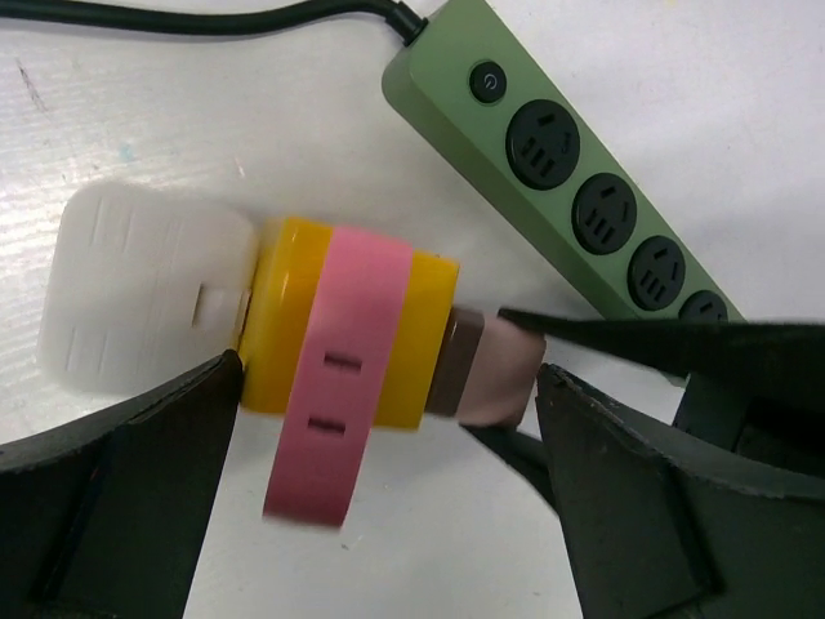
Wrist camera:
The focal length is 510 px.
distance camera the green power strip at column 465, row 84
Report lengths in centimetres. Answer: 19.5
